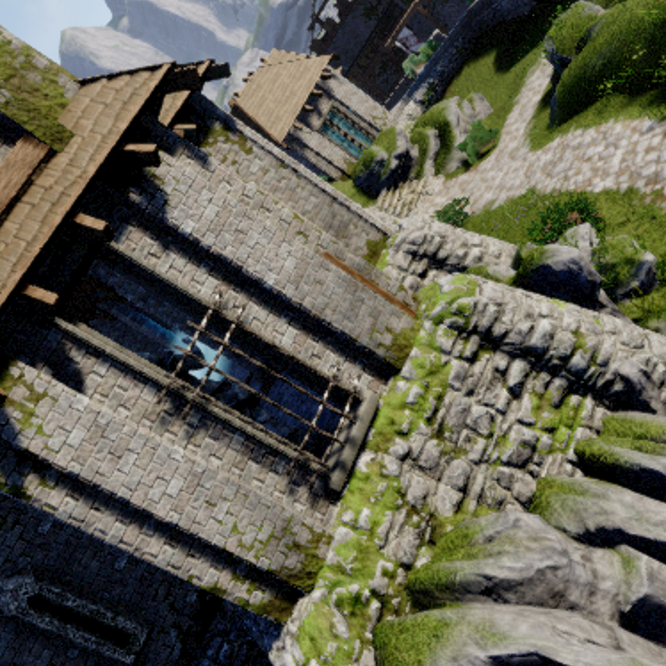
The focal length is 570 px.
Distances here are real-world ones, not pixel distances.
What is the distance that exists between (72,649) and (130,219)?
293 inches

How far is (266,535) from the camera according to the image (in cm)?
807

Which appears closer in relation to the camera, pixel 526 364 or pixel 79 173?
pixel 79 173

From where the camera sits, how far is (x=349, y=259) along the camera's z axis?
32.9ft

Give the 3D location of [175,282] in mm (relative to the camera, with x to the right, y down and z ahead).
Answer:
(-2399, -750, 8394)

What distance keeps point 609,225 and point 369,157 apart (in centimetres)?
1700

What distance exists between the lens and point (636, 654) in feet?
24.5

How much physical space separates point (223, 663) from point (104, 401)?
18.7ft

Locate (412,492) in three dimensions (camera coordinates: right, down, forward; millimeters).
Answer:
(1190, 2509, 8957)

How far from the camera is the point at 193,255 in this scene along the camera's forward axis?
8741 millimetres

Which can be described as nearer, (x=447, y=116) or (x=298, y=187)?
(x=298, y=187)

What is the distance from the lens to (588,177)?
56.4ft

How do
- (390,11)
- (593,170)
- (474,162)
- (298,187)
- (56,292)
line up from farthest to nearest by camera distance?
(390,11)
(474,162)
(593,170)
(298,187)
(56,292)

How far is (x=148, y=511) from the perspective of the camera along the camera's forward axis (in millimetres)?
7410

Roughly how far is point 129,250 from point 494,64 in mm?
30829

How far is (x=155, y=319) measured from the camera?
84.5ft

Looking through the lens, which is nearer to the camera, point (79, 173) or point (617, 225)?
point (79, 173)

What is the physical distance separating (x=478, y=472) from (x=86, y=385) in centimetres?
627

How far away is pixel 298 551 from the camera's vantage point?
324 inches

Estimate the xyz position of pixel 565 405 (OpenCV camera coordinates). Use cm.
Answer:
(392, 127, 1024)

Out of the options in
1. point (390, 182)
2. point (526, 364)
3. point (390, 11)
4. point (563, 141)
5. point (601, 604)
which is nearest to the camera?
point (601, 604)

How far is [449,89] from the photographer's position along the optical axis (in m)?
36.7

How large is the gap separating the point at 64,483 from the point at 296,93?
29.7 meters
